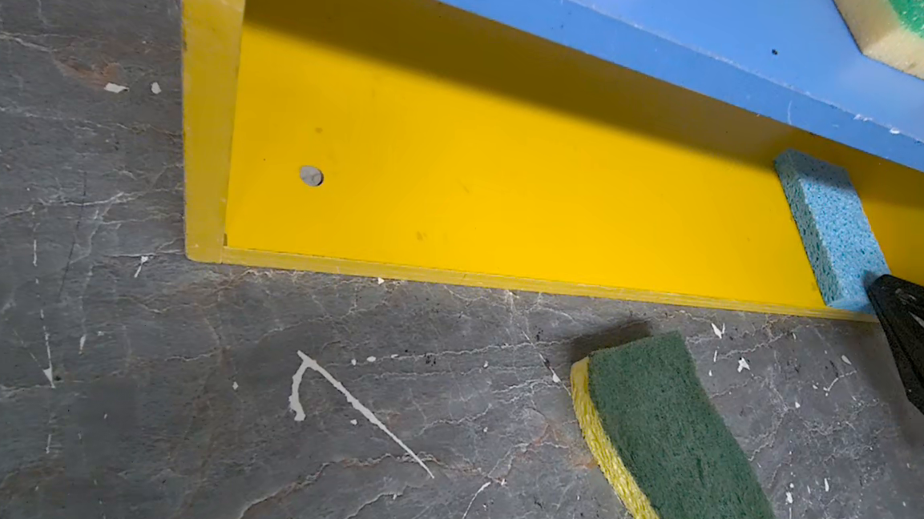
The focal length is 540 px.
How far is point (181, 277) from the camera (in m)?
0.202
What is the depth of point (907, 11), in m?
0.194
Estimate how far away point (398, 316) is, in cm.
23.6
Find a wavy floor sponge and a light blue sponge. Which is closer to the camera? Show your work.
Wavy floor sponge: pixel (674, 464), depth ≈ 24.4 cm
Light blue sponge: pixel (845, 253), depth ≈ 38.4 cm
Comparison: 24.4 < 38.4
Answer: wavy floor sponge
